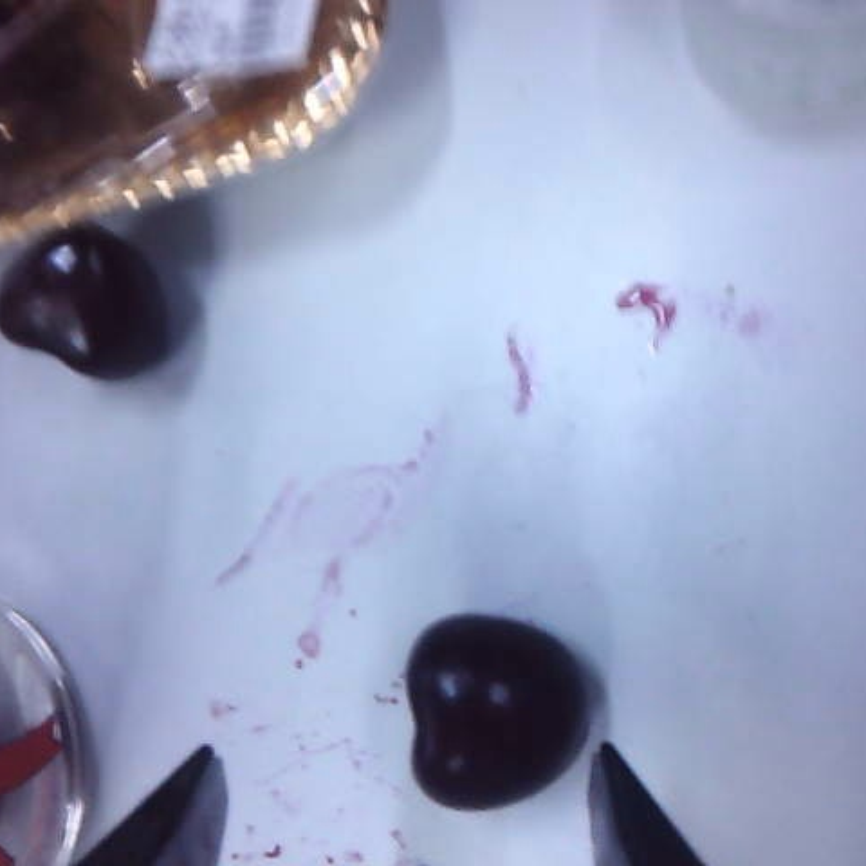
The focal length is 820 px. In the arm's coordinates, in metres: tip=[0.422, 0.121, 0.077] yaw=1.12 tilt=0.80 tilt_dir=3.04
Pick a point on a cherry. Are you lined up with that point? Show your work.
Cherry: pixel (493, 708)
Spot straight below the gripper: (477, 720)
Gap right in the image: about 0.001 m
Gap up in the image: about 0.002 m
Image right, in the arm's axes = (cos(yaw), sin(yaw)) = (cos(1.12), sin(1.12)) = (0.436, 0.900)
Image up, in the arm's axes = (-sin(yaw), cos(yaw)) = (-0.900, 0.436)
Move = gap right * image right + gap up * image up = 0.001 * (0.436, 0.900) + 0.002 * (-0.900, 0.436) = (-0.001, 0.002) m
Target = tip + move = (0.422, 0.121) + (-0.001, 0.002) = (0.421, 0.123) m
Length of the move = sqrt((-0.001)^2 + 0.002^2) = 0.002 m
Lined up (within 0.02 m)? 0.002 < 0.02, so yes
